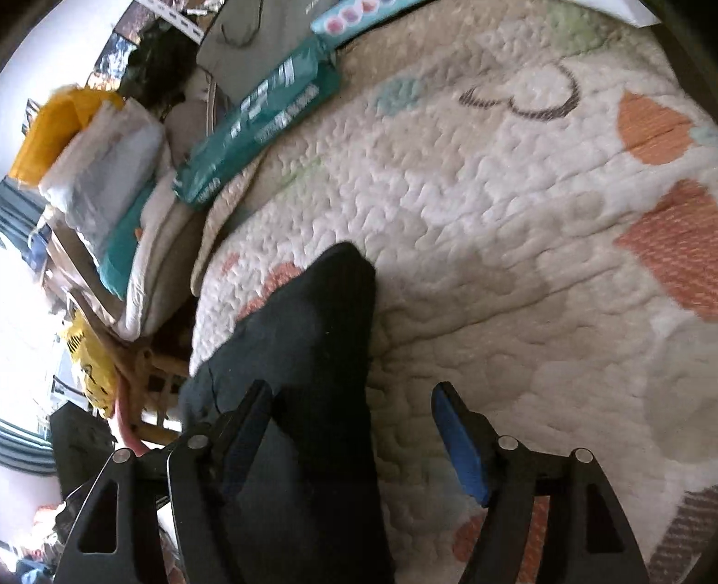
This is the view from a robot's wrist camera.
How far from the camera would you say the spot at (189, 409) is?
(A) 76 mm (B) 367 mm (C) 167 mm (D) 805 mm
(C) 167 mm
Please report the distance between the lens and the spot at (449, 202).
(A) 540 mm (B) 172 mm (C) 97 mm (D) 304 mm
(B) 172 mm
What distance separates the spot at (302, 71) from the spot at (123, 279)?
(A) 1148 mm (B) 550 mm
(B) 550 mm
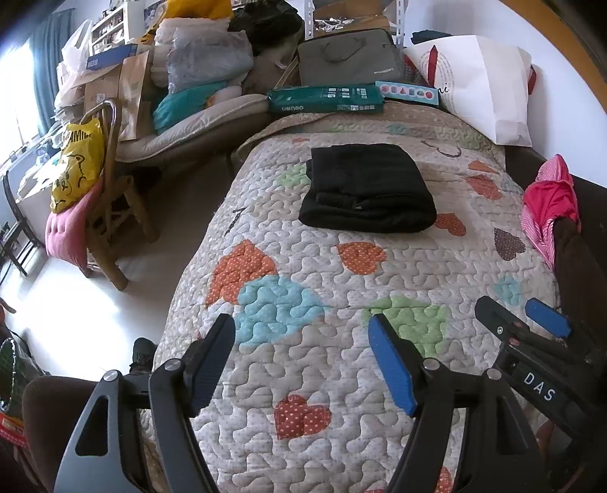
How far from the camera would you say the spot at (465, 86) is?
(A) 815 mm (B) 405 mm
(B) 405 mm
Please report the distance between the lens and the spot at (320, 337).
(A) 355 mm (B) 207 mm
(B) 207 mm
What distance separates the spot at (467, 141) from the spot at (170, 82)?
(A) 532 mm (B) 305 mm (C) 928 mm (D) 175 mm
(C) 928 mm
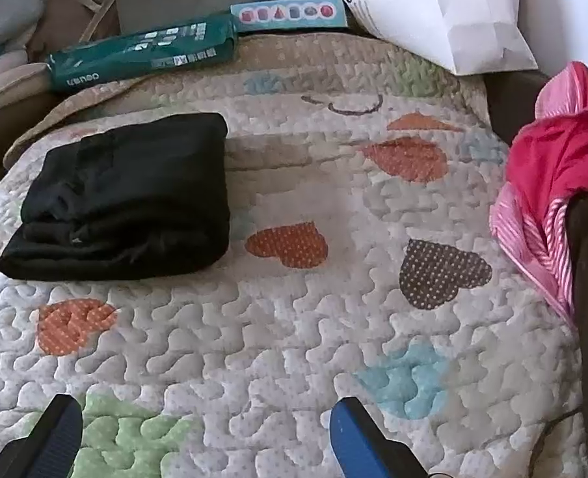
How far from the camera would you say the spot at (452, 168) is?
(A) 740 mm (B) 2669 mm (C) 1406 mm (D) 390 mm
(D) 390 mm
Please report the distance between the lens and the spot at (135, 366).
(A) 109 mm (B) 55 mm (C) 422 mm (D) 214 mm
(D) 214 mm
What distance separates the spot at (452, 168) from the spot at (187, 450)?
(A) 781 mm (B) 355 mm (C) 162 mm (D) 73 mm
(B) 355 mm
